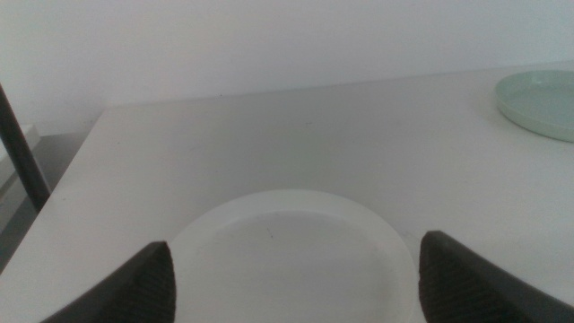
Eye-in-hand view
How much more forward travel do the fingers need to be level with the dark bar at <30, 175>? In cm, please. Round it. About 28 cm
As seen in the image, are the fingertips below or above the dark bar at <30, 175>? Below
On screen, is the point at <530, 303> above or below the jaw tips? Below
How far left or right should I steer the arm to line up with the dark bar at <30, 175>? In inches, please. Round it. Left by 10 in
